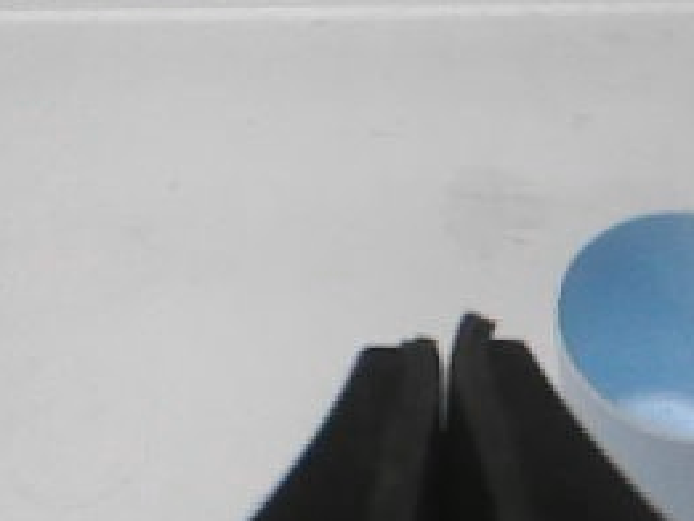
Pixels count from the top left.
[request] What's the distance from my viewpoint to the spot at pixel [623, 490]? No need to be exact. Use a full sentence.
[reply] The range from the camera to the spot at pixel [623, 490] is 9 centimeters.
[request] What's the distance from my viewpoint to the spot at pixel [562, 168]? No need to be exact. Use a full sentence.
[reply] The range from the camera to the spot at pixel [562, 168] is 50 centimeters.
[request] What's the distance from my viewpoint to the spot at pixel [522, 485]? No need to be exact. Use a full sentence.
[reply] The range from the camera to the spot at pixel [522, 485] is 9 centimeters.
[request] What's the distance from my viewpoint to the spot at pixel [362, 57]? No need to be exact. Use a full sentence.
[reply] The range from the camera to the spot at pixel [362, 57] is 55 centimeters.
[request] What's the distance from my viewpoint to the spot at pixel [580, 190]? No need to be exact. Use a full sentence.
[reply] The range from the camera to the spot at pixel [580, 190] is 49 centimeters.
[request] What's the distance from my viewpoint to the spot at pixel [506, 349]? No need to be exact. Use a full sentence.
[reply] The range from the camera to the spot at pixel [506, 349] is 12 centimeters.
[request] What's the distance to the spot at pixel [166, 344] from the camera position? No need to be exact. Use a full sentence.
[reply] The distance between the camera and the spot at pixel [166, 344] comes out to 46 centimeters.
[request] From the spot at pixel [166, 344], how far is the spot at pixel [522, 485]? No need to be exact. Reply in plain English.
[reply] Straight-line distance, the spot at pixel [166, 344] to the spot at pixel [522, 485]: 38 centimeters.
